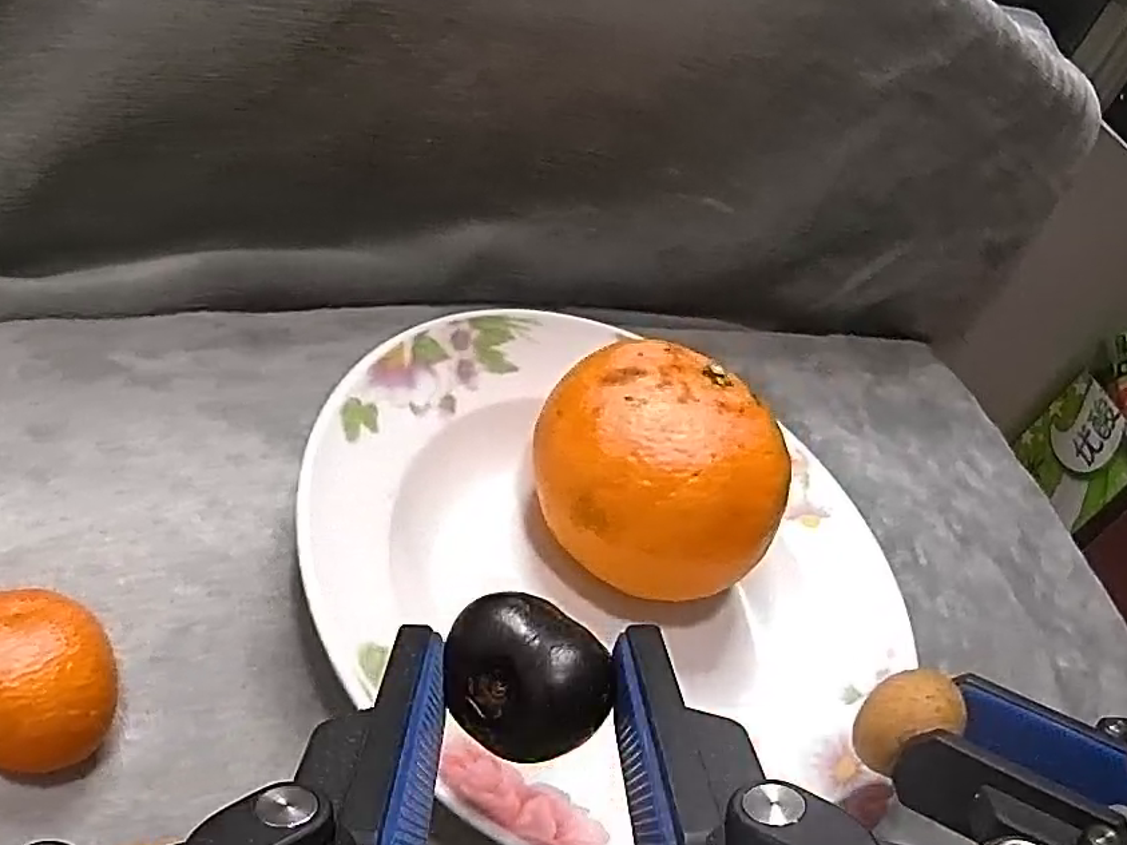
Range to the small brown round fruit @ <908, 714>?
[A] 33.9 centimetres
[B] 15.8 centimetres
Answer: [B] 15.8 centimetres
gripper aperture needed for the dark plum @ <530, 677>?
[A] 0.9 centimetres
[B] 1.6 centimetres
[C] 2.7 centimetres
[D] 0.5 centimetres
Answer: [C] 2.7 centimetres
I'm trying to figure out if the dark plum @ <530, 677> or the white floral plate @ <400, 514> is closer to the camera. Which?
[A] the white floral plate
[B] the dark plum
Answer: [B] the dark plum
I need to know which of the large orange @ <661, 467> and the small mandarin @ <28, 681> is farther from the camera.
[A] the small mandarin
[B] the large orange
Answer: [B] the large orange
